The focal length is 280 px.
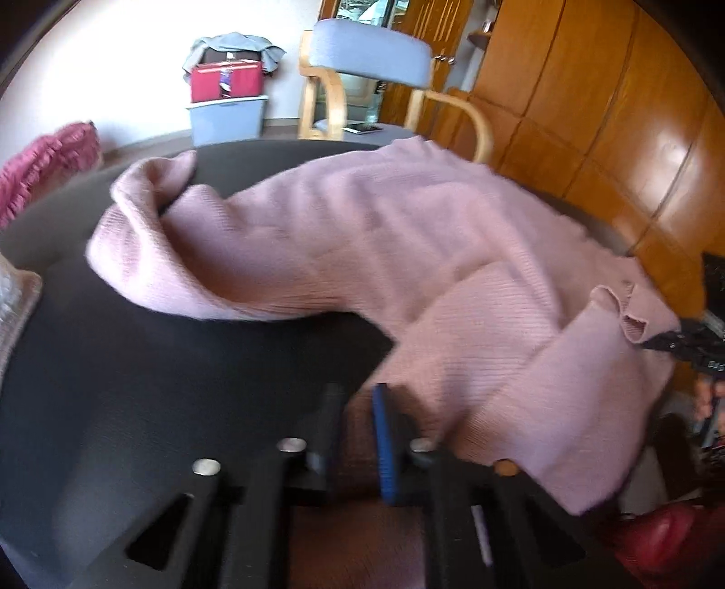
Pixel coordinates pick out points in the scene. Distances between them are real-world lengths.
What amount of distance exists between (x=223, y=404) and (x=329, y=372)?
0.192ft

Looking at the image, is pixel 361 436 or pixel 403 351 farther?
pixel 403 351

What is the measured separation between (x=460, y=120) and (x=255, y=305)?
5.740ft

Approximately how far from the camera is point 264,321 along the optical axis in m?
0.155

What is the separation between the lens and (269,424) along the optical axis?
121 mm

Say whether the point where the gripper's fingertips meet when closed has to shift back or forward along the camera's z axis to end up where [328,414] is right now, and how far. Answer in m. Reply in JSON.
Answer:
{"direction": "back", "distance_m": 0.035}

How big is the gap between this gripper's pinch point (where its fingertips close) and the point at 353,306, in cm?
5.2

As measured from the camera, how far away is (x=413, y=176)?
0.274m

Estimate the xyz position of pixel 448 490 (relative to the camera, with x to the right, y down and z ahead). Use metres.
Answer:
(0.024, 0.046, 0.060)

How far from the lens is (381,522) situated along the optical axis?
0.313 feet

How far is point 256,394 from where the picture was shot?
12.9 cm

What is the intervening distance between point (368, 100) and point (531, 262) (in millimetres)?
3599

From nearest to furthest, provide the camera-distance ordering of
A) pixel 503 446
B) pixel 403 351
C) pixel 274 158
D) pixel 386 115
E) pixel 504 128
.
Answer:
1. pixel 503 446
2. pixel 403 351
3. pixel 274 158
4. pixel 504 128
5. pixel 386 115

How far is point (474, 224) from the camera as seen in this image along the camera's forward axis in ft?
0.755

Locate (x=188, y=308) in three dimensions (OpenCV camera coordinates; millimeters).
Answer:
(-91, -4, 131)

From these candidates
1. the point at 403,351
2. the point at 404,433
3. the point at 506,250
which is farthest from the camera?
the point at 506,250

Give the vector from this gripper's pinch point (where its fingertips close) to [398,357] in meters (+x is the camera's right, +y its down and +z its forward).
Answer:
(0.021, -0.014, 0.009)

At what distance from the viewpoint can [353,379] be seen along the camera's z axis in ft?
0.479

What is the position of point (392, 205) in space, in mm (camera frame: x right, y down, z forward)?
(31, -100, 236)

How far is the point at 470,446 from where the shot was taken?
114mm

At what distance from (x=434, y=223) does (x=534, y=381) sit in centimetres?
15.8

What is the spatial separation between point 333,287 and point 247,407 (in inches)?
3.28

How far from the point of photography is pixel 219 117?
4.670 ft

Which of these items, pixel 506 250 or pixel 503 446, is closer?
pixel 503 446

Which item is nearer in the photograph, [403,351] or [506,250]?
[403,351]

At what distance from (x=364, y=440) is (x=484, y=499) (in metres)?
0.060

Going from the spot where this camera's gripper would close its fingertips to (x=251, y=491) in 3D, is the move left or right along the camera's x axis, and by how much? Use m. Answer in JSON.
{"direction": "left", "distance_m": 0.027}
